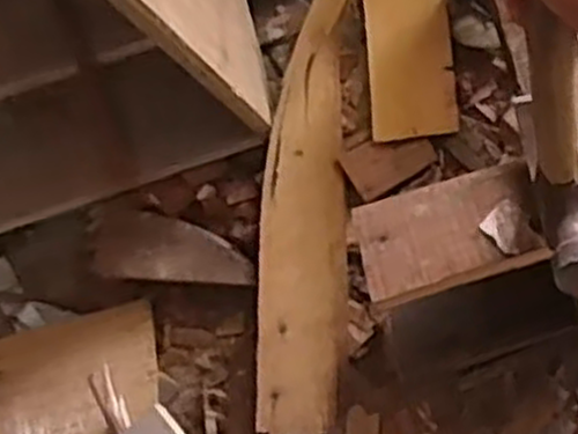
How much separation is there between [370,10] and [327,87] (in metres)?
0.072

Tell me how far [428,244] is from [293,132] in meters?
0.205

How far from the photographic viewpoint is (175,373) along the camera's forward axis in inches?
28.03

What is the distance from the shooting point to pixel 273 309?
0.665 m

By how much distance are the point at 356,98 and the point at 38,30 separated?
264 mm

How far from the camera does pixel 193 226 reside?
70.7 centimetres

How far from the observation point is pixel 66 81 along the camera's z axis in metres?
0.744

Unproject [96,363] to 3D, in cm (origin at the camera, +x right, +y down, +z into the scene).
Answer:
(-13.5, 10.9, 71.3)

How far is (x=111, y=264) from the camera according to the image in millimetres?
711

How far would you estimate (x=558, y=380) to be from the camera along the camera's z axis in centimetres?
62.1

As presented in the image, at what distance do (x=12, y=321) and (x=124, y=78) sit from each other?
20.9 centimetres

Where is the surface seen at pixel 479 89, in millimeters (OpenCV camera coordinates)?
(151, -102, 683)

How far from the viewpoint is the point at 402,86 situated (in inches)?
27.42

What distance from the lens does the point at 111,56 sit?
73.1cm

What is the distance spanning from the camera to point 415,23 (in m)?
0.700

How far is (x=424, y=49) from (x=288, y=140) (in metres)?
0.131

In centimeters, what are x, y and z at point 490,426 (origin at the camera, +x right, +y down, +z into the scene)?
(14.7, 15.3, 62.8)
